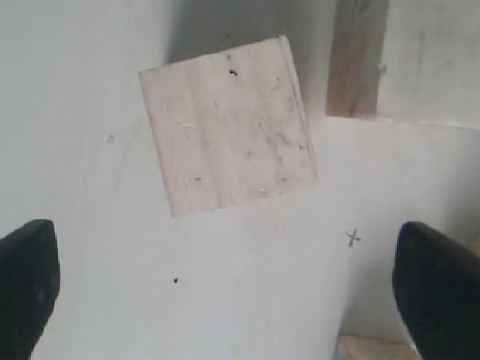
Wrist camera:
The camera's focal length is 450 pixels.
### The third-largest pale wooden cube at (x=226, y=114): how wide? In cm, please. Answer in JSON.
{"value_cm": 5.8}

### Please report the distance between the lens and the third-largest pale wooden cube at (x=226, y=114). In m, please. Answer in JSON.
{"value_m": 0.171}

